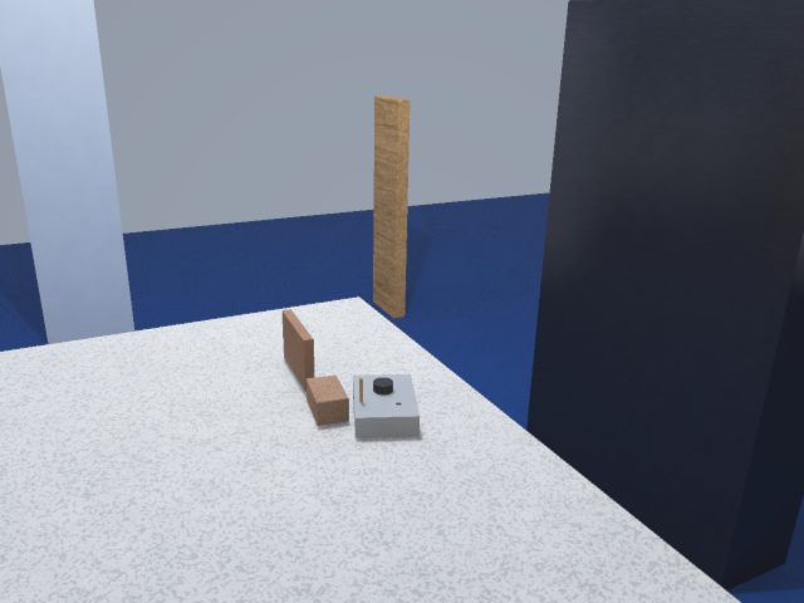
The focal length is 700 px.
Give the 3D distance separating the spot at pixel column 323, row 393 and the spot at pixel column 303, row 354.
0.087 metres
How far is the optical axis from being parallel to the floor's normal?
69°
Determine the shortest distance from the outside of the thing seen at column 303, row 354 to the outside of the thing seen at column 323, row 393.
0.028 metres
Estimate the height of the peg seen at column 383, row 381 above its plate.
0.013 metres
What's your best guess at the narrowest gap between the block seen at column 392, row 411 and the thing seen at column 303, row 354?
0.058 metres
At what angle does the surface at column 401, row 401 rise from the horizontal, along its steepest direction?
1°
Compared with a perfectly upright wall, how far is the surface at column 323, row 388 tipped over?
90°
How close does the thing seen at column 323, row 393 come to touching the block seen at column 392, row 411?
0.007 metres
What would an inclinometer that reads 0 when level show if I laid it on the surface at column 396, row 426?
90°
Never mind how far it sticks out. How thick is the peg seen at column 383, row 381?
0.029 metres
